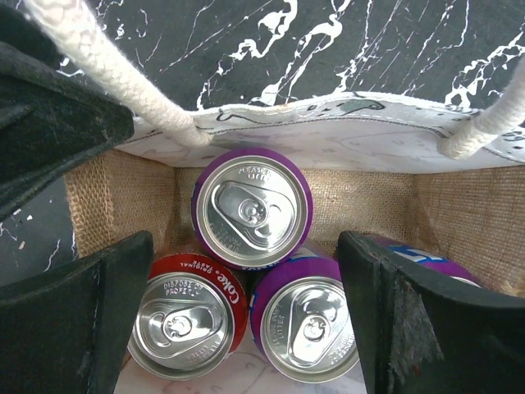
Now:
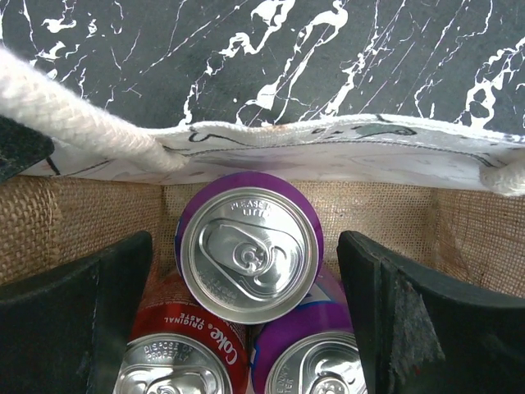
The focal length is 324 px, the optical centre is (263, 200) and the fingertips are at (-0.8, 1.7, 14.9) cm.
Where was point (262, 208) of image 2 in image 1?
[263, 173]
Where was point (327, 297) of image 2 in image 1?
[314, 254]
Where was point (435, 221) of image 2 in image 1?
[415, 209]
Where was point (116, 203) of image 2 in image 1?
[143, 176]
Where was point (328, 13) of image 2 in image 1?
[325, 25]
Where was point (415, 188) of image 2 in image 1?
[398, 178]
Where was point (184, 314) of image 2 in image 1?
[196, 261]
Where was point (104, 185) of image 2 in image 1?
[134, 159]
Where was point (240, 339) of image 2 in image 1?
[241, 286]
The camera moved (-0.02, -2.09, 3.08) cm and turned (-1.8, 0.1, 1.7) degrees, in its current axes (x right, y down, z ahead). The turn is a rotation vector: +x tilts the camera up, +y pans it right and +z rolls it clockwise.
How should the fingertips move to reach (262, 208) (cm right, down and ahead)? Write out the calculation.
Match in image 1: (263, 173)
Lens distortion: small
With the camera's turn undone = (263, 173) rotated by (1.8, -0.1, -1.7) degrees = (261, 163)
Disparity in y = 163 - 208 = -45 px
Pixels from centre = 163 - 200 = -37 px
Depth = (focal length * move down - pixels from centre * move ahead) / disparity = (324 * (-2.09) - (-37) * 3.08) / (-45) = (-677.16 - (-113.96)) / (-45) = -563.2 / (-45) = 12.5 cm
Right of the camera = (x - centre x) * depth / focal length = (262 - 263) * 12.5 / 324 = 0.0 cm
Down from the camera = (y - centre y) * depth / focal length = (208 - 200) * 12.5 / 324 = 0.3 cm
From the fingertips = (right, down, depth) - fingertips = (0.0, 0.3, 12.5) - (-0.8, 1.7, 14.9) = (0.8, -1.4, -2.4) cm
Between the fingers? no
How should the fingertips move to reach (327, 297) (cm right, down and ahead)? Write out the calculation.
Match in image 1: (314, 254)
Lens distortion: small
With the camera's turn undone = (314, 254) rotated by (1.8, -0.1, -1.7) degrees = (315, 242)
Disparity in y = 242 - 297 = -55 px
Pixels from centre = 242 - 200 = 42 px
Depth = (focal length * move down - pixels from centre * move ahead) / disparity = (324 * (-2.09) - 42 * 3.08) / (-55) = (-677.16 - 129.36) / (-55) = -806.52 / (-55) = 14.7 cm
Right of the camera = (x - centre x) * depth / focal length = (327 - 263) * 14.7 / 324 = 2.9 cm
Down from the camera = (y - centre y) * depth / focal length = (297 - 200) * 14.7 / 324 = 4.4 cm
From the fingertips = (right, down, depth) - fingertips = (2.9, 4.4, 14.7) - (-0.8, 1.7, 14.9) = (3.7, 2.7, -0.2) cm
Between the fingers? maybe
